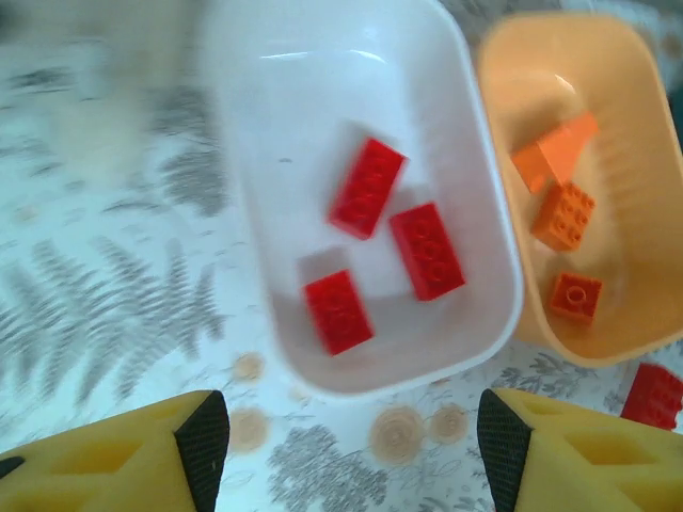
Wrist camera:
Horizontal and vertical move so the jaws point at the white tray at pixel 268,128? Answer: 5.6 cm to the left, 2.6 cm up
What side-to-side motion aligns the claw with the loose red brick? Answer: 25.4 cm to the right
Is the orange tray at pixel 630,213 leftwards compared to the claw? (yes/no) Answer: No
If the hand keeps moving straight where it points, how far until the fingertips are level with the white tray at pixel 268,128? Answer: 22.7 cm
